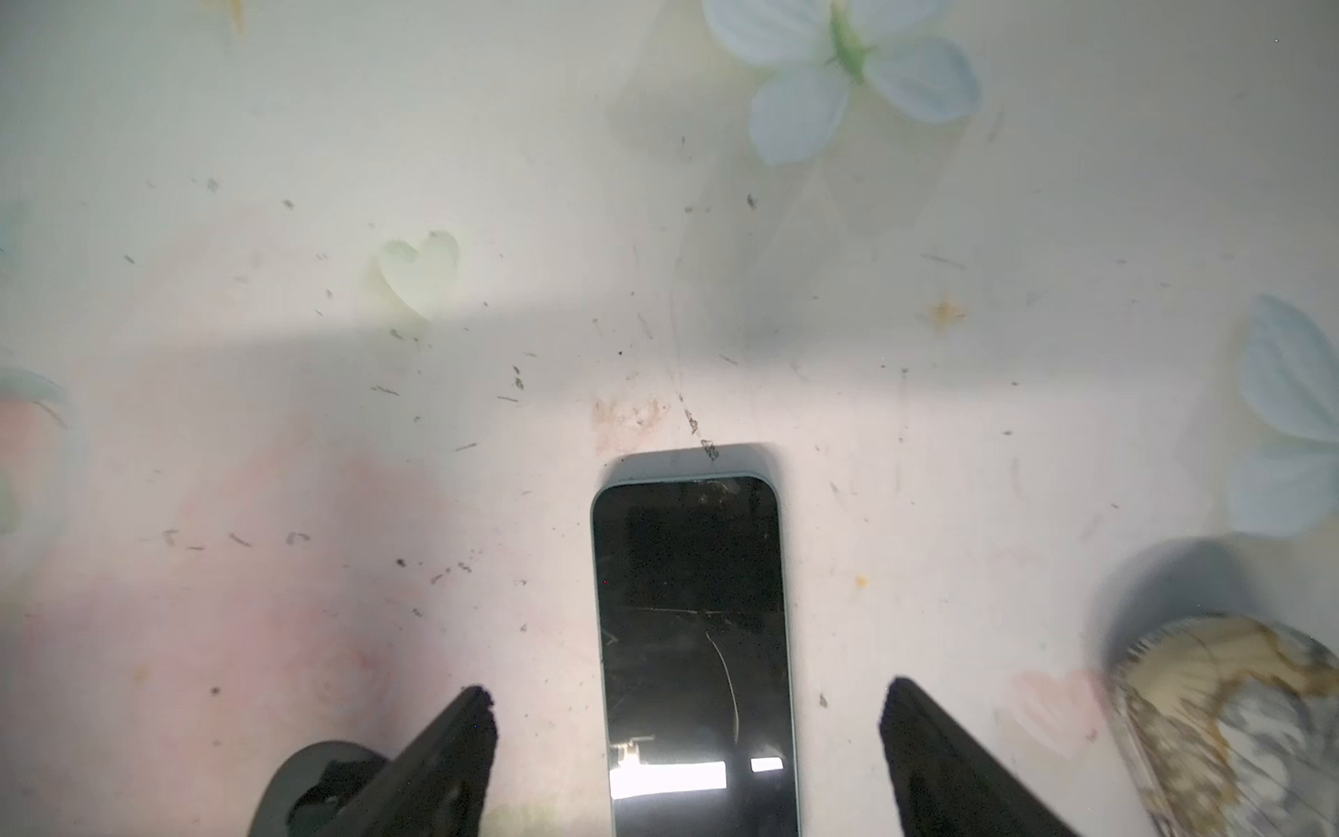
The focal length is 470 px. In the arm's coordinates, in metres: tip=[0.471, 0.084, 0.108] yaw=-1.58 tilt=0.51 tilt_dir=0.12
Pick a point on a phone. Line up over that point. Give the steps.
Phone: pixel (690, 579)
Where the gripper would land: (691, 590)
Offset right in the image ≈ 0.000 m
Offset up in the image ≈ 0.003 m
Image right, in the arm's axes = (cos(yaw), sin(yaw)) = (cos(-1.58), sin(-1.58)) = (-0.009, -1.000)
Image up, in the arm's axes = (-sin(yaw), cos(yaw)) = (1.000, -0.009)
Move = offset right * image right + offset up * image up = 0.000 * (-0.009, -1.000) + 0.003 * (1.000, -0.009) = (0.003, 0.000) m
Target = tip + move = (0.471, 0.084) + (0.003, 0.000) = (0.474, 0.084) m
Length of the move = sqrt(0.003^2 + 0.000^2) = 0.003 m
Lined up already (within 0.02 m)? 0.003 < 0.02, so yes
